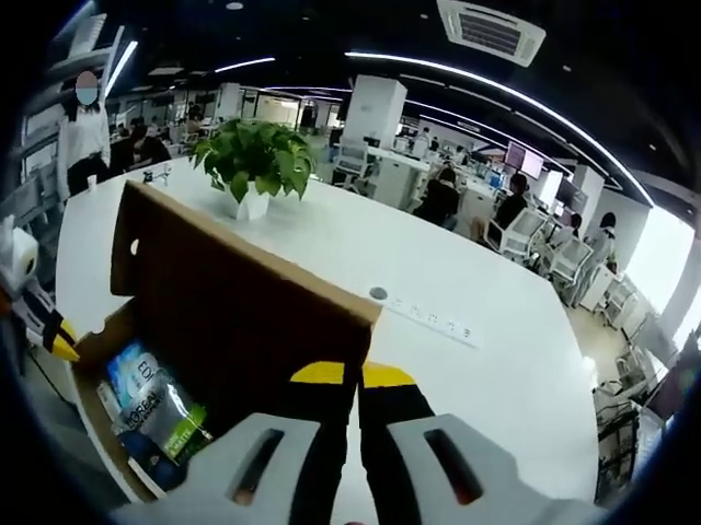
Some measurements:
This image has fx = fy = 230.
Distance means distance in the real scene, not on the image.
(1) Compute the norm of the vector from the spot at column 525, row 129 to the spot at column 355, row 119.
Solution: About 4.449 m.
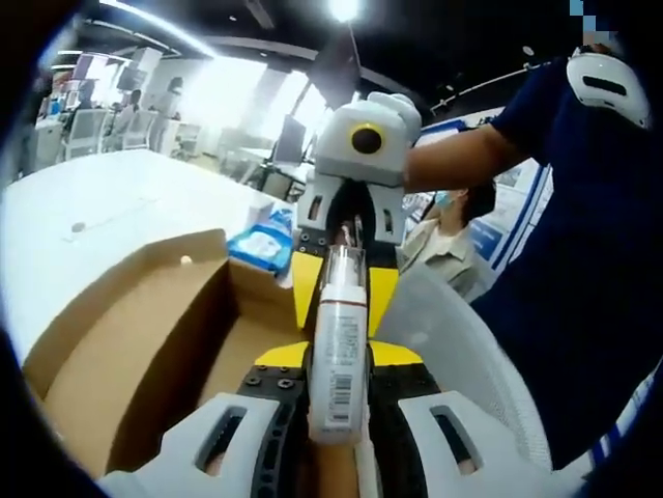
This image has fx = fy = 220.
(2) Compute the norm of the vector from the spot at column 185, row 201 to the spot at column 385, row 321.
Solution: About 0.585 m.
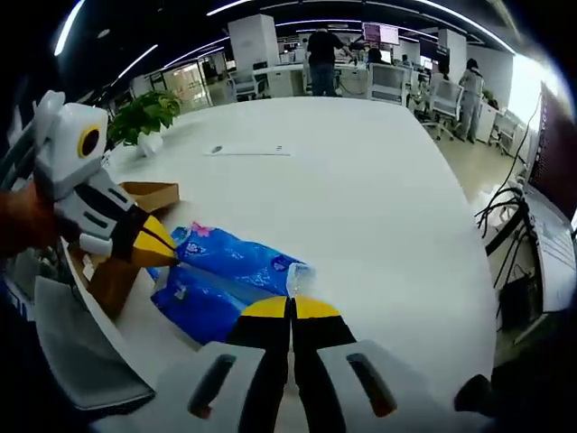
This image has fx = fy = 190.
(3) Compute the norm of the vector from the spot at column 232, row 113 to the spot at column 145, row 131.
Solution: About 0.438 m.
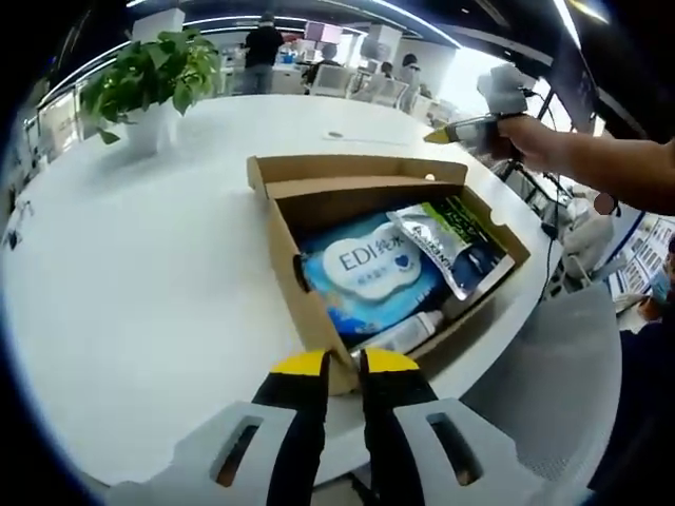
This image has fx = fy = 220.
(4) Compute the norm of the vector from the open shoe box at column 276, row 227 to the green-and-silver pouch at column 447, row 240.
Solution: About 0.179 m.
